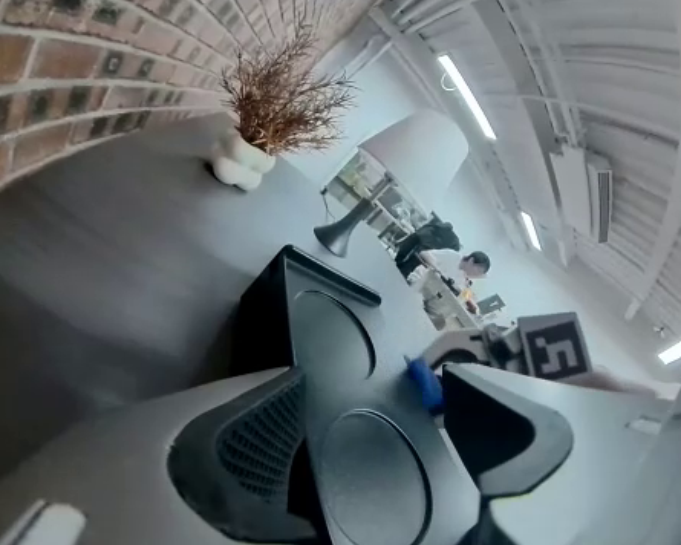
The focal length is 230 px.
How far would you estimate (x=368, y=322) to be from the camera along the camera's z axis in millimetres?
225

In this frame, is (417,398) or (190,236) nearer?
(417,398)

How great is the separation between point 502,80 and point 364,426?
3147 mm

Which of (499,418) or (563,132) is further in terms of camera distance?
(563,132)

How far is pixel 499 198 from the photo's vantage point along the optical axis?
3.33m

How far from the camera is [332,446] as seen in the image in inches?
4.70

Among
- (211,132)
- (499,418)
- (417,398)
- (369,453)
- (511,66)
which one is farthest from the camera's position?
(511,66)

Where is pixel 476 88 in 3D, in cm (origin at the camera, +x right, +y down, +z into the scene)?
(169.0, -233.1, 208.3)

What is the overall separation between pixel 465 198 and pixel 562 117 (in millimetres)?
2203

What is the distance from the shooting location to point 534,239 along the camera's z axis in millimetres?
3315

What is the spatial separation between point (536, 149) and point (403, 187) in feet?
9.81

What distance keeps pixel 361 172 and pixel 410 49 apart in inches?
77.30

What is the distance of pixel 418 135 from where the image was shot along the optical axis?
36.4 cm

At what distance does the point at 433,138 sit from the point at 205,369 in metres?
0.47

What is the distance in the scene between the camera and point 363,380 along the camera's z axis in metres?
0.16

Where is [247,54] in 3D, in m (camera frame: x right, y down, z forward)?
(-0.363, -0.771, 0.605)

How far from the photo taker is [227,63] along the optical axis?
0.55 m

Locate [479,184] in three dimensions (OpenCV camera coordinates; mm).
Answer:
(2345, -1470, 3308)

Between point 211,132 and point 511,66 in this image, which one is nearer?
point 211,132

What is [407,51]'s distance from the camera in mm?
2040

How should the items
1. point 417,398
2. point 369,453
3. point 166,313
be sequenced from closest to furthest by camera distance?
point 369,453
point 166,313
point 417,398

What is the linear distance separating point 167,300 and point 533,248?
4.95m

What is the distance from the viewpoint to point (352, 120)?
9.809 feet
